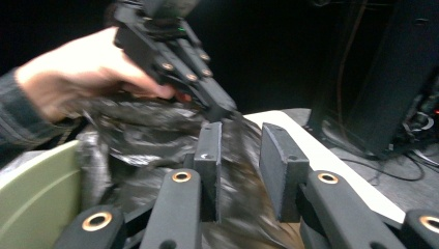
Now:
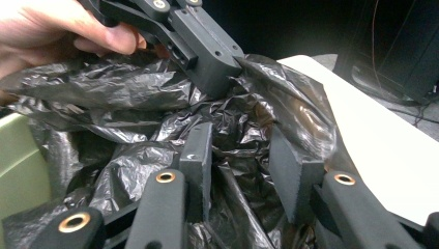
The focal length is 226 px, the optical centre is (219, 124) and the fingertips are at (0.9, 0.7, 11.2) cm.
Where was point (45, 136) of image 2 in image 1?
[85, 160]
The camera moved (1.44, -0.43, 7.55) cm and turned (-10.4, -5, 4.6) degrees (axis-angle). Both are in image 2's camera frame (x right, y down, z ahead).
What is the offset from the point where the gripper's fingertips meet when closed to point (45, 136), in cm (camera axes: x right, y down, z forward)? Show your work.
In image 1: (85, 160)
Lens distortion: small
Corrected for the turn = (85, 160) rotated by (10.4, 5, -4.6) degrees = (114, 127)
Disparity in x = 114 - 45 = 69 px
Pixels from centre = 114 - 219 = -105 px
Depth = (focal length * move right - pixels from centre * move ahead) / disparity = (226 * 1.44 - (-105) * 7.55) / 69 = (325.44 - (-792.75)) / 69 = 1118.19 / 69 = 16.2 cm
Right of the camera = (x - centre x) * depth / focal length = (45 - 219) * 16.2 / 226 = -12.5 cm
Down from the camera = (y - centre y) * depth / focal length = (136 - 124) * 16.2 / 226 = 0.9 cm
From the fingertips = (right, down, depth) - fingertips = (-12.5, 0.9, 16.2) - (0.9, 0.7, 11.2) = (-13.4, 0.2, 5.0) cm
Between the fingers? no
